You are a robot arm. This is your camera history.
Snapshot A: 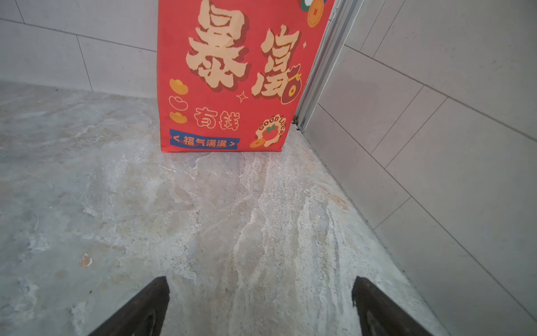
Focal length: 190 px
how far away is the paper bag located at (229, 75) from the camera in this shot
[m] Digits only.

0.236

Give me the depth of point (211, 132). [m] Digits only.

0.283

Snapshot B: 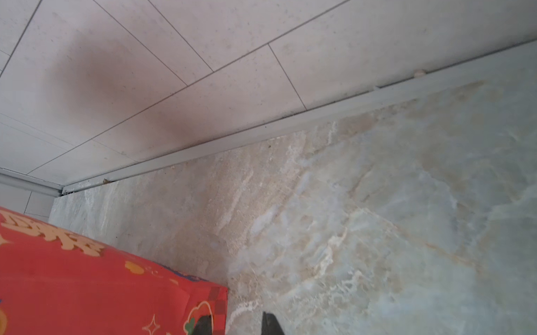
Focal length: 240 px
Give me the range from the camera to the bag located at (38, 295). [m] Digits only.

0.103

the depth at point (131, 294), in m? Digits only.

0.144

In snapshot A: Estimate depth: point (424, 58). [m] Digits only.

0.269

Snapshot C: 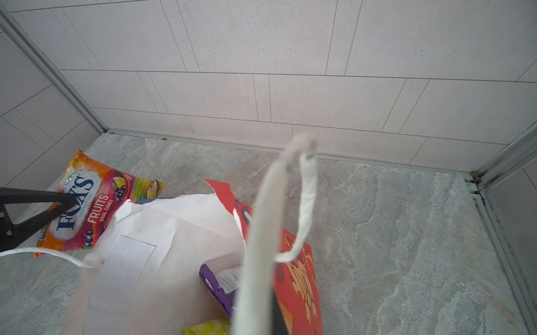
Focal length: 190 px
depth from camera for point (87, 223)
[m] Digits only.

0.275

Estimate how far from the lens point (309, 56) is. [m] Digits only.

0.376

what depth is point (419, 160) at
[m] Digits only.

0.483

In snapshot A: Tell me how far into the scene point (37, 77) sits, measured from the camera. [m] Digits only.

0.325

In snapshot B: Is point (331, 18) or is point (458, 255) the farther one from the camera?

point (331, 18)

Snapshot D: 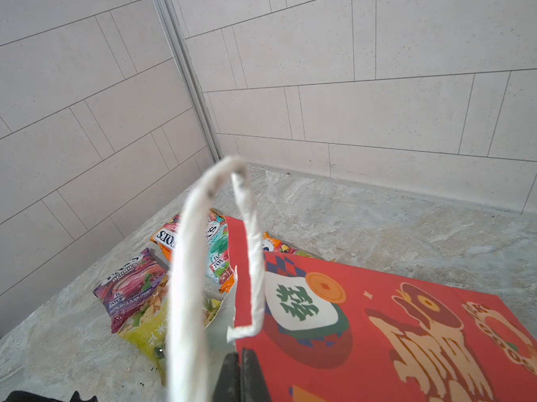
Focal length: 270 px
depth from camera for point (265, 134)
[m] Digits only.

0.739

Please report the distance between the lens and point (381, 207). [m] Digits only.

0.538

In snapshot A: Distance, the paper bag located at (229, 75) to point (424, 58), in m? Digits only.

0.279

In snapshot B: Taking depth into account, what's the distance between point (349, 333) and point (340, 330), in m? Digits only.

0.006

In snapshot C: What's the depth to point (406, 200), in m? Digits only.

0.426

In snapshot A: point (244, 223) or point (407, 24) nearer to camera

point (244, 223)

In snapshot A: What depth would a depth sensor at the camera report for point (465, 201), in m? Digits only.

0.230

